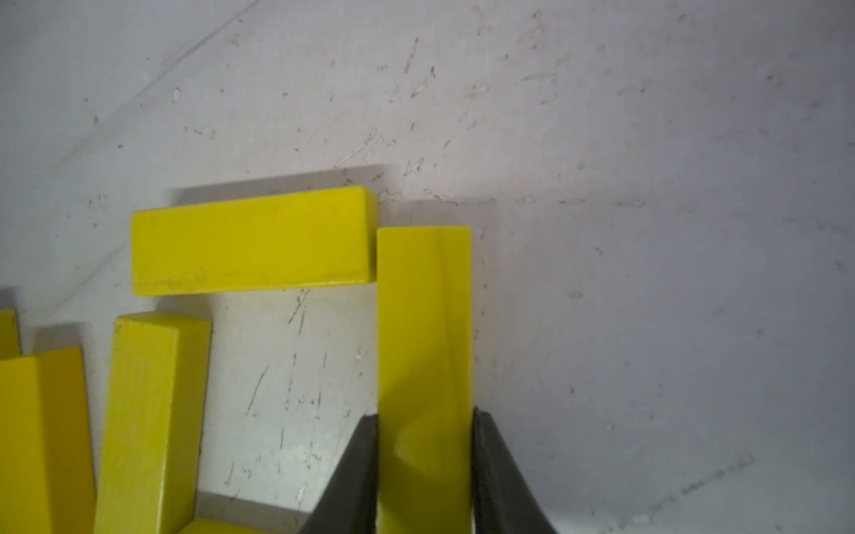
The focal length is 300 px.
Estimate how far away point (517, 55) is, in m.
0.101
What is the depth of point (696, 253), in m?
0.091
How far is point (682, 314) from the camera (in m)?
0.091
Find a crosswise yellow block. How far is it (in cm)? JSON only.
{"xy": [251, 240], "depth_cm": 9.9}
